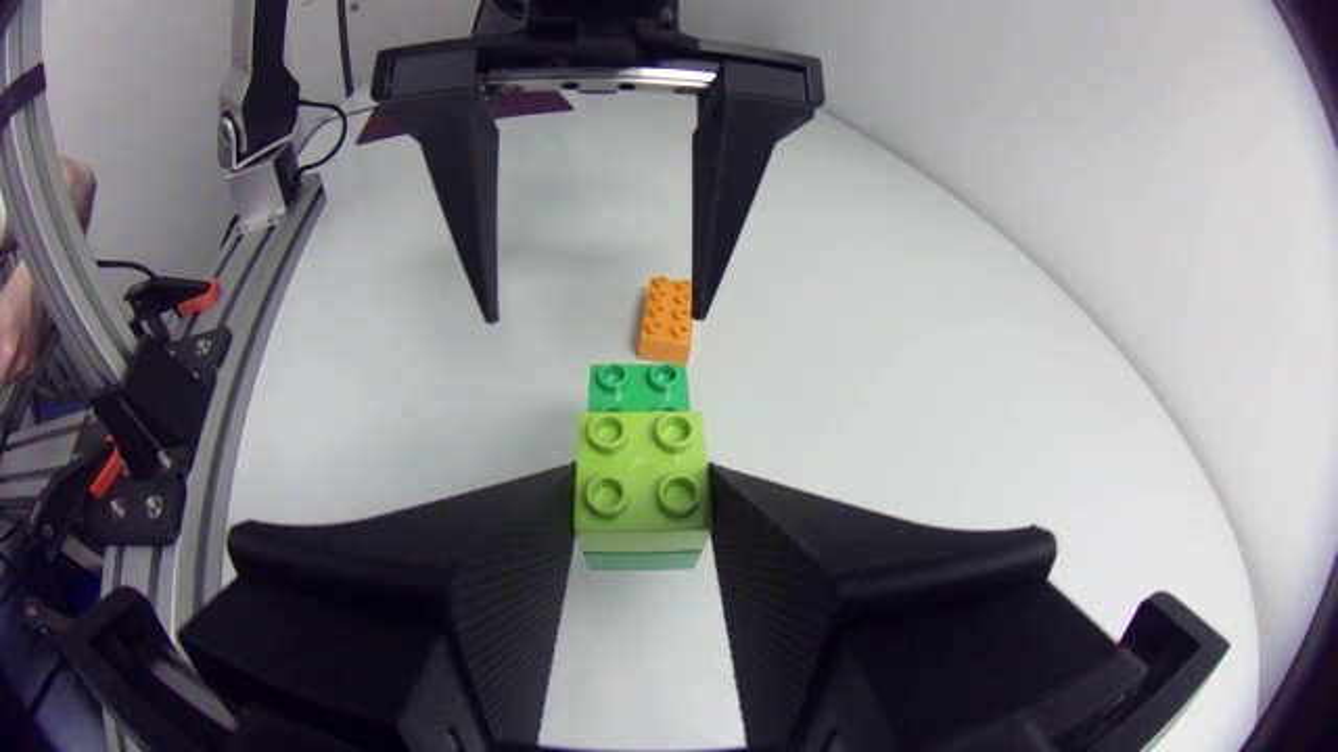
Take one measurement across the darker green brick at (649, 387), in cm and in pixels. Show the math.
Actual size ~ 3.0 cm
Endpoints: (590, 387), (686, 387)
Apparent size = 686 - 590 = 96 px
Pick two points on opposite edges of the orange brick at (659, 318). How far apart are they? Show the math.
Actual size ~ 3.3 cm
Endpoints: (641, 316), (693, 323)
Apparent size = sqrt((693 - 641)**2 + (323 - 316)**2) = 52 px
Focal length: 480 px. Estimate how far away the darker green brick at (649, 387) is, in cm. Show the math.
Depth = focal length * actual size / apparent size = 480 * 3.0 / 96 = 15.0 cm
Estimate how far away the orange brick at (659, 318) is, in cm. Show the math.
Depth = focal length * actual size / apparent size = 480 * 3.3 / 52 = 30.5 cm
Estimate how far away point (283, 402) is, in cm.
24.4
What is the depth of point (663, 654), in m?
0.176
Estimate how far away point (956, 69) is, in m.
0.530
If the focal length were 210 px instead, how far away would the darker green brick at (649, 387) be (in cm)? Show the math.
Depth = focal length * actual size / apparent size = 210 * 3.0 / 96 = 6.6 cm
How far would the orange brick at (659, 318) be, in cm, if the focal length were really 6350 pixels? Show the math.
Depth = focal length * actual size / apparent size = 6350 * 3.3 / 52 = 403.0 cm
